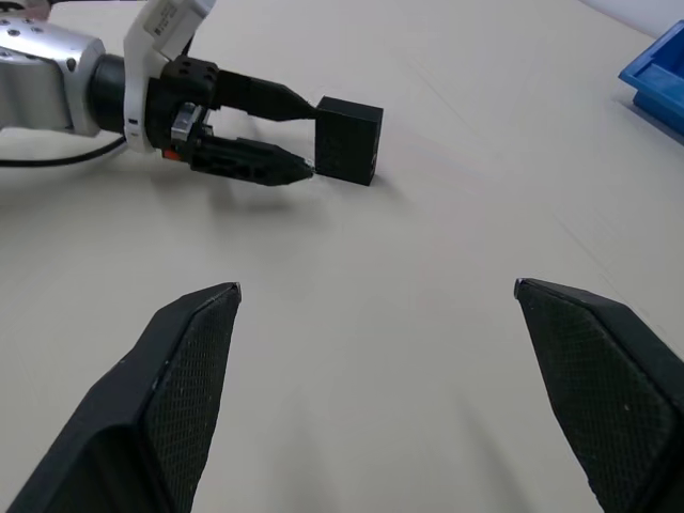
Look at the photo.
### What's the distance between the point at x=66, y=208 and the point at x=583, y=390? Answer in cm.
That's roughly 32.2 centimetres.

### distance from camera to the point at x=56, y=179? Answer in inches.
Close to 12.1 inches.

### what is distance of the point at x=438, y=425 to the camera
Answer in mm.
Depth: 205 millimetres.

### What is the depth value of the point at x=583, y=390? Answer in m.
Depth: 0.076 metres.

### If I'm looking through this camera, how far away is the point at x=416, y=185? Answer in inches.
The point at x=416, y=185 sits about 13.0 inches away.

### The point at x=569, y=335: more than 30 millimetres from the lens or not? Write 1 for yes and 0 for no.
1

